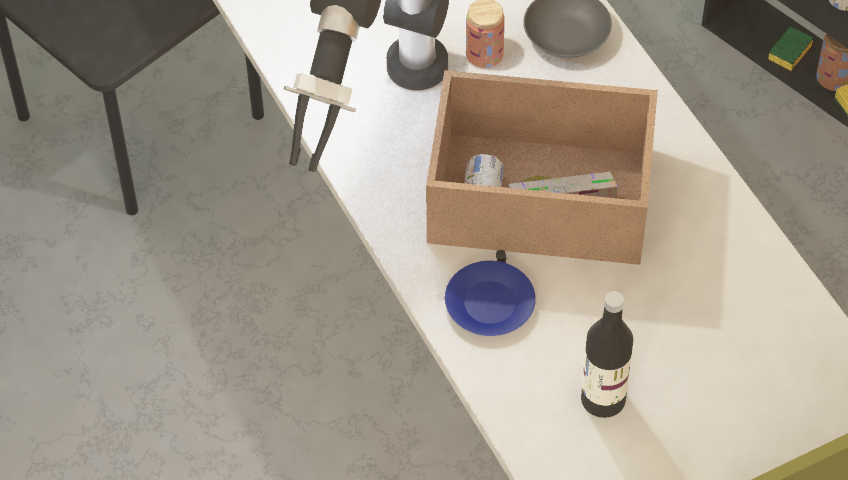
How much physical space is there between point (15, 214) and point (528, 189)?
4.869 ft

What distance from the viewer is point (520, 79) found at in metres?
3.913

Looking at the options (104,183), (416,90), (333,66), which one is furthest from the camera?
(104,183)

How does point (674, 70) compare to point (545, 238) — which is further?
point (674, 70)

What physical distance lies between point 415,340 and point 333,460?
33.7cm

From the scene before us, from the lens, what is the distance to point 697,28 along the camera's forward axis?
518.8cm

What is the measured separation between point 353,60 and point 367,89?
0.076 m

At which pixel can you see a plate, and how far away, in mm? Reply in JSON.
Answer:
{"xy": [490, 298], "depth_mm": 3841}

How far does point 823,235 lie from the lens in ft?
15.868

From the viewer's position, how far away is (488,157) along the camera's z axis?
3.940m

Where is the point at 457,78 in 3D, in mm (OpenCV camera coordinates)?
(60, -287, 3920)

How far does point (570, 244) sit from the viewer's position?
386.2cm

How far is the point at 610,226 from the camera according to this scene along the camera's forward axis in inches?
149.75

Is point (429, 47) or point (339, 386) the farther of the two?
point (339, 386)

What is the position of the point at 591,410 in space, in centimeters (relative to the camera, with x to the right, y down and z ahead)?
(28.1, 28.6, 369.8)

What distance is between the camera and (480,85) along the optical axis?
392.8cm

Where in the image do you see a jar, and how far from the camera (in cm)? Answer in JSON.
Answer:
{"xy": [485, 33], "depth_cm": 406.4}

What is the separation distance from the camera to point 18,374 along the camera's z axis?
4645mm

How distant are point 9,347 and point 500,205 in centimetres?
137.9
